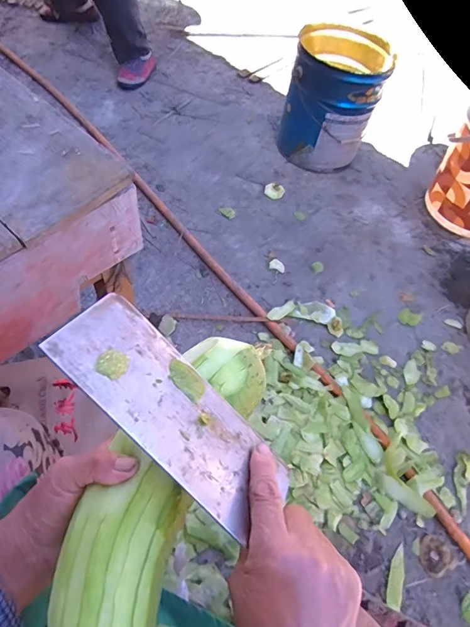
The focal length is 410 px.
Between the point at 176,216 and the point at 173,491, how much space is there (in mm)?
984

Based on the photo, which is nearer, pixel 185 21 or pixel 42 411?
pixel 42 411

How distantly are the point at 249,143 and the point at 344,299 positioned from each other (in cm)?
70.6

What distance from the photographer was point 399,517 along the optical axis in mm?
794

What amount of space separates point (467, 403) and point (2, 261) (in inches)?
38.85

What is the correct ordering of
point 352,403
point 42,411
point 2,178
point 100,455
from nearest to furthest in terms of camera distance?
point 100,455, point 2,178, point 42,411, point 352,403

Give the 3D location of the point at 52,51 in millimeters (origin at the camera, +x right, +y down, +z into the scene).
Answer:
(-743, -1066, 1670)

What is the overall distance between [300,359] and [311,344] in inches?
2.94

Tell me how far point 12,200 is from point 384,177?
1272mm

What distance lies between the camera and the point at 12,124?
528mm

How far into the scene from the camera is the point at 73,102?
4.823 ft

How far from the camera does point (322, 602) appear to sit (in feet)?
0.81

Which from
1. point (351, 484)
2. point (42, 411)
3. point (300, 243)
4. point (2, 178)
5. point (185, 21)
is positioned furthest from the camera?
point (185, 21)

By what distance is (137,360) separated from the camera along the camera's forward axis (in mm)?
290

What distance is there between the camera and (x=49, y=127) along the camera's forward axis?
0.52m

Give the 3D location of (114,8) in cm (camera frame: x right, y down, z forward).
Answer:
(-40.8, -102.9, 138.4)

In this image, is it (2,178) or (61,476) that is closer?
(61,476)

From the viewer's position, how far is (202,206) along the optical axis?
4.053 ft

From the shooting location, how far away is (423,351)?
1.03 meters

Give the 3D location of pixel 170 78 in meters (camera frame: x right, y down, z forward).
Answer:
(-0.259, -0.947, 1.650)

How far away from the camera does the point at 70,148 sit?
19.67 inches

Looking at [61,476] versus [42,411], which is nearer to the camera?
[61,476]

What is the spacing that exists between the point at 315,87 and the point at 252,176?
31.3cm
